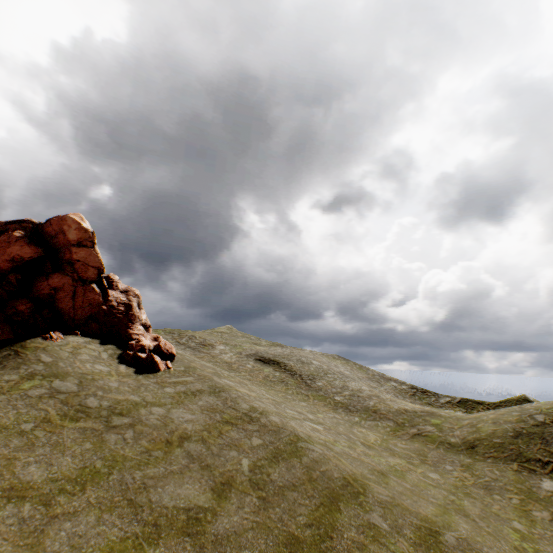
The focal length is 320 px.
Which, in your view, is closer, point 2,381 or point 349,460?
point 2,381

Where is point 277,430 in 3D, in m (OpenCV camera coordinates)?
(0.06, 8.13, 16.29)

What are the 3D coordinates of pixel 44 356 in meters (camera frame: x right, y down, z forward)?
(-12.36, 4.38, 17.16)

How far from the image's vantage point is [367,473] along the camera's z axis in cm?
1555

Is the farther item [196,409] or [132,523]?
[196,409]

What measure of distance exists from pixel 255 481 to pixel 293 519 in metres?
2.10

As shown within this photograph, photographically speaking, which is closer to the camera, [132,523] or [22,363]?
[132,523]

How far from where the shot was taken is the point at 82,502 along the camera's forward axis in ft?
32.1

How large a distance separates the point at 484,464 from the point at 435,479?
17.7ft

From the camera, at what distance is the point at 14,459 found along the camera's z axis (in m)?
10.5

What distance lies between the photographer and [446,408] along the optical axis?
47.4 m

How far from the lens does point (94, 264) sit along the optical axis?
22.2 meters

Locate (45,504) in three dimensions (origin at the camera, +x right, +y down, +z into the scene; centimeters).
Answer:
(-687, 684, 935)

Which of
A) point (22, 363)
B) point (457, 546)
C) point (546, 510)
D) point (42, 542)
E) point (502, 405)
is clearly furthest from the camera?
point (502, 405)

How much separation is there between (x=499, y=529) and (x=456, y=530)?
3663 mm

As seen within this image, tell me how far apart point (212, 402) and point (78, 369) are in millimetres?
7263

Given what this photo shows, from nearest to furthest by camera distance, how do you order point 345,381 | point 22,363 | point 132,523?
point 132,523
point 22,363
point 345,381

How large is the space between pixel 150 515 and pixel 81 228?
18151 mm

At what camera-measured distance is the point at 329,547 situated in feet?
33.9

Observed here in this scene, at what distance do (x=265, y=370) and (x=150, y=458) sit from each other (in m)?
27.9

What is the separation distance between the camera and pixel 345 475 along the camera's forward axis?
46.1 ft

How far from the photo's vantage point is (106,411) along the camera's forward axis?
14280mm

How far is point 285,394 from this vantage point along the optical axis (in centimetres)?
3276
